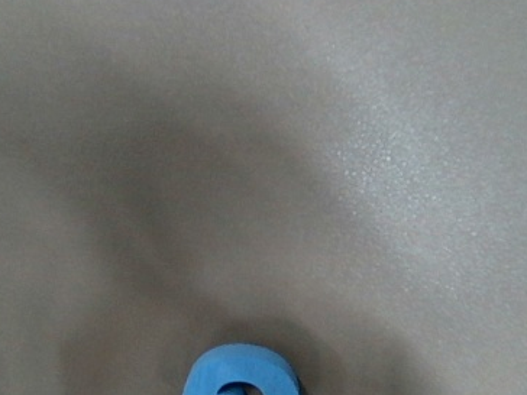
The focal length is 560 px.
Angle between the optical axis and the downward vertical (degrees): 7°
